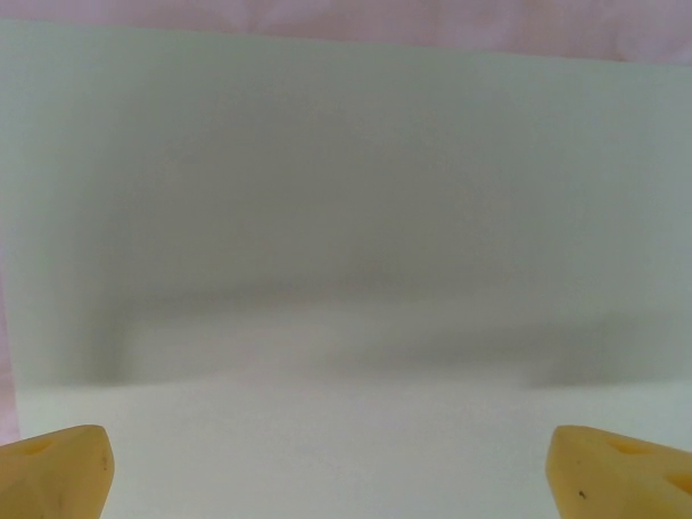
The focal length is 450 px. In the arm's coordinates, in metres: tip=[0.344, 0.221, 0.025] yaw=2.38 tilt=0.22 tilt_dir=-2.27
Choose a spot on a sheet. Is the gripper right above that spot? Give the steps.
Sheet: at (648, 31)
Going straight down, the gripper lands at: (331, 407)
Offset right in the image ≈ 0.064 m
Offset up in the image ≈ 0.083 m
Image right, in the arm's axes = (cos(yaw), sin(yaw)) = (cos(2.38), sin(2.38)) = (-0.724, 0.690)
Image up, in the arm's axes = (-sin(yaw), cos(yaw)) = (-0.690, -0.724)
Move = offset right × image right + offset up × image up = 0.064 × (-0.724, 0.690) + 0.083 × (-0.690, -0.724) = (-0.104, -0.016) m
Goal = tip + move = (0.344, 0.221) + (-0.104, -0.016) = (0.240, 0.205) m
Length of the move = √((-0.104)² + (-0.016)²) = 0.105 m
Lined up (within 0.02 m)? 0.105 ≥ 0.02, so no
